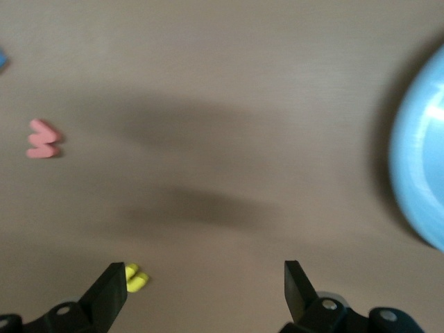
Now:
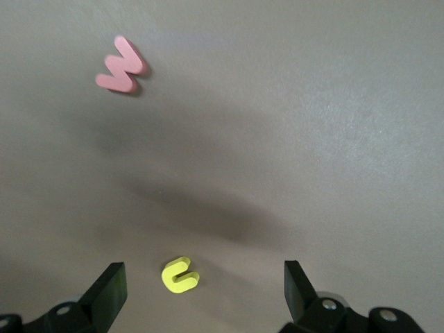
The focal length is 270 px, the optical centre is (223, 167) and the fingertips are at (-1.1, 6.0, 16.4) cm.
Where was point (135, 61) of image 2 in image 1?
[49, 134]
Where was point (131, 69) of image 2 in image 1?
[48, 140]
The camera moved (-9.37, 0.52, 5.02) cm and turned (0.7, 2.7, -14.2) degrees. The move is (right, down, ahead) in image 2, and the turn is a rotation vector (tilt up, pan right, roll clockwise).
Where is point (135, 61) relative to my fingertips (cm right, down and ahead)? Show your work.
Match in image 1: (49, 134)
Lens distortion: small
With the camera's turn undone = (49, 134) rotated by (-0.7, -2.7, 14.2) degrees = (45, 92)
Parallax in x = 45 - 135 = -90 px
Pixels from centre = 45 - 223 = -178 px
Depth = (focal length · move right - pixels from centre · move ahead) / parallax = (270 · (-9.37) - (-178) · 5.02) / (-90) = (-2529.9 - (-893.56)) / (-90) = -1636.34 / (-90) = 18.2 cm
Right of the camera = (x - centre x) · depth / focal length = (135 - 223) · 18.2 / 270 = -5.9 cm
Down from the camera = (y - centre y) · depth / focal length = (61 - 167) · 18.2 / 270 = -7.1 cm
Offset = (right, down, depth) - fingertips = (-5.9, -7.1, 18.2) - (-1.1, 6.0, 16.4) = (-4.8, -13.1, 1.8) cm
Between the fingers? no
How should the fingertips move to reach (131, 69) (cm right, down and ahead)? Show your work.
Match in image 1: (48, 140)
Lens distortion: small
With the camera's turn undone = (48, 140) rotated by (-0.7, -2.7, 14.2) degrees = (42, 98)
Parallax in x = 42 - 131 = -89 px
Pixels from centre = 42 - 223 = -181 px
Depth = (focal length · move right - pixels from centre · move ahead) / parallax = (270 · (-9.37) - (-181) · 5.02) / (-89) = (-2529.9 - (-908.62)) / (-89) = -1621.28 / (-89) = 18.2 cm
Right of the camera = (x - centre x) · depth / focal length = (131 - 223) · 18.2 / 270 = -6.2 cm
Down from the camera = (y - centre y) · depth / focal length = (69 - 167) · 18.2 / 270 = -6.6 cm
Offset = (right, down, depth) - fingertips = (-6.2, -6.6, 18.2) - (-1.1, 6.0, 16.4) = (-5.1, -12.6, 1.8) cm
Between the fingers? no
